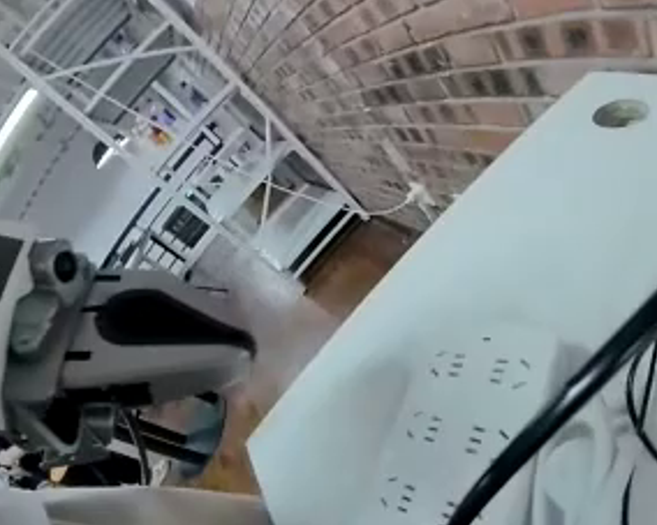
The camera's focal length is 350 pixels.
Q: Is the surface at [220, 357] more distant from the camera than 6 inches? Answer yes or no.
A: Yes.
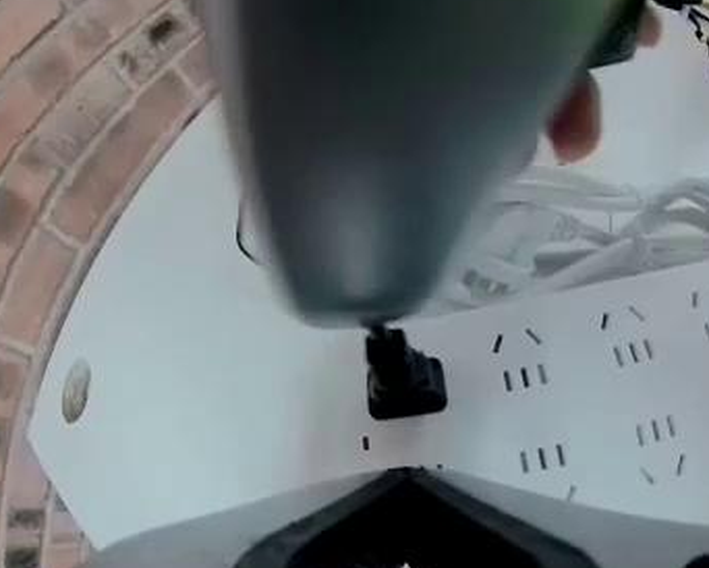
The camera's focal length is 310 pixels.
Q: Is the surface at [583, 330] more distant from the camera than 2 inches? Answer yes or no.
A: Yes.
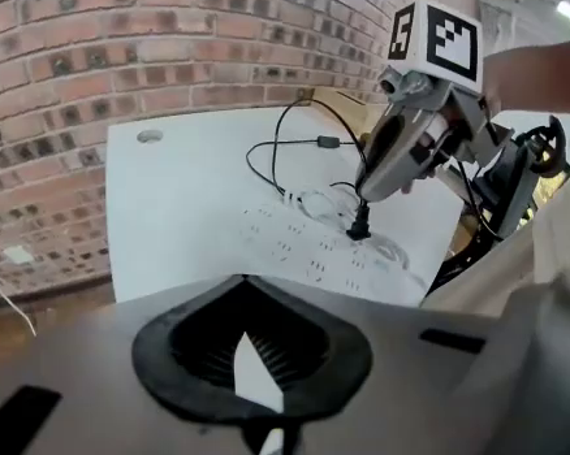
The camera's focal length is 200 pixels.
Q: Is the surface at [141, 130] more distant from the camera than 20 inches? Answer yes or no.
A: No.
